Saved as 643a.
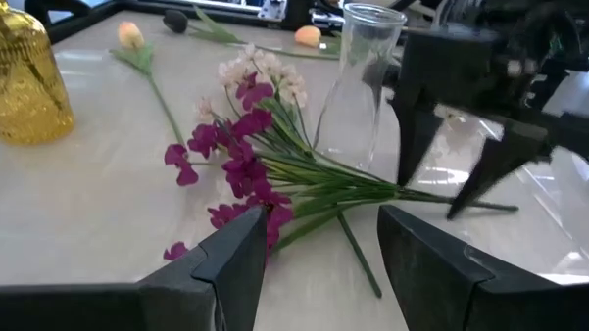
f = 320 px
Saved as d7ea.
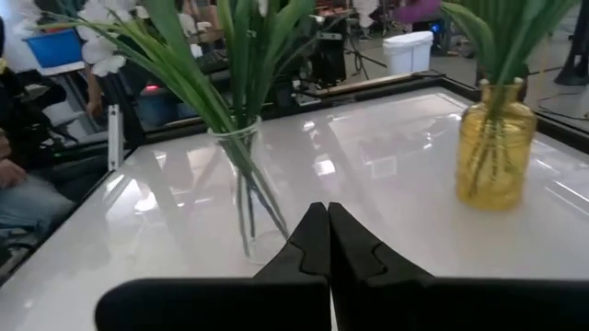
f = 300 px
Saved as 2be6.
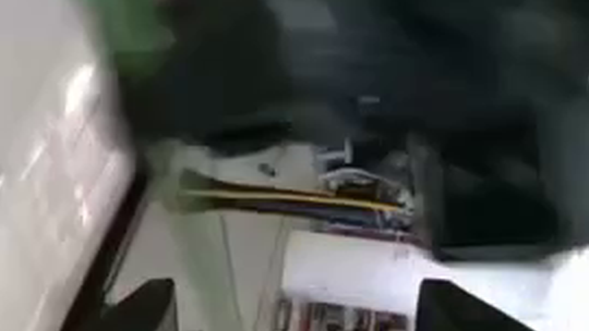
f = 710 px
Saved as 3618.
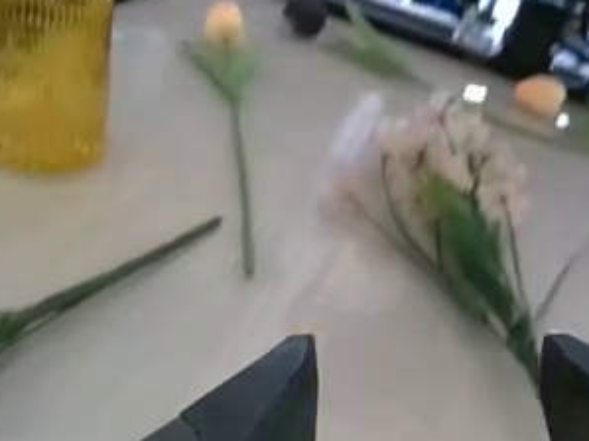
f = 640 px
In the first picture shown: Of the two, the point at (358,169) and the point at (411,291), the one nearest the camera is the point at (411,291).
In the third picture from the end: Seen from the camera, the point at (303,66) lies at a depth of 68.6 centimeters.
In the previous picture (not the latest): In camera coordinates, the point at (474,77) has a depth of 16.6 centimeters.
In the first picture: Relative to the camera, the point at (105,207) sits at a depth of 24.9 centimeters.
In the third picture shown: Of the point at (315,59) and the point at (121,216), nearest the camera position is the point at (315,59).
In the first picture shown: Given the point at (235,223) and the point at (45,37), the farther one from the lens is the point at (45,37).
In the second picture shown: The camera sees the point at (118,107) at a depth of 66.5 centimeters.
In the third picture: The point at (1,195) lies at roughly 43.9 centimeters from the camera.
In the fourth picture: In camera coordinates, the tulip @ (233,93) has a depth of 49.6 centimeters.
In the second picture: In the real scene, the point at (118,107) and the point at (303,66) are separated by 43.0 centimeters, point to point.
